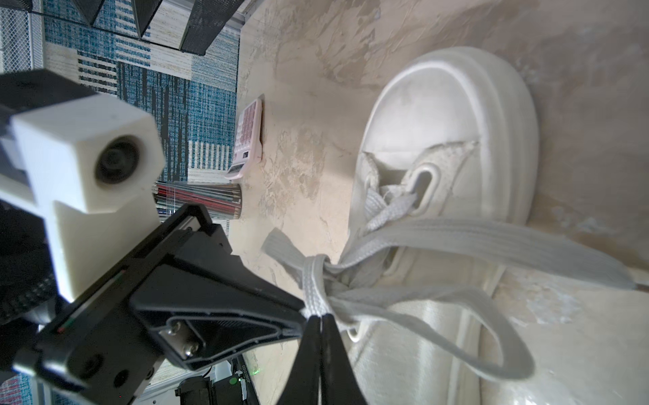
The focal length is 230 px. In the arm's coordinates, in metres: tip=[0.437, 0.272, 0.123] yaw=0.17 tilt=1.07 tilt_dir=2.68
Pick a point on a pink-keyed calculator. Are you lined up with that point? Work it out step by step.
Pink-keyed calculator: pixel (246, 156)
Going straight down, the gripper lands at: (346, 320)
Gap right in the image: about -0.337 m
Gap up in the image: about 0.151 m
Image right, in the arm's axes = (cos(yaw), sin(yaw)) = (cos(0.17), sin(0.17)) = (0.986, 0.169)
Image up, in the arm's axes = (-sin(yaw), cos(yaw)) = (-0.169, 0.986)
Move = gap right * image right + gap up * image up = -0.337 * (0.986, 0.169) + 0.151 * (-0.169, 0.986) = (-0.358, 0.092) m
New position = tip + move = (0.437, 0.272) + (-0.358, 0.092) = (0.079, 0.364) m
Distance to move = sqrt((-0.358)^2 + 0.092^2) = 0.370 m
Lined up (within 0.02 m)? 0.370 >= 0.02, so no
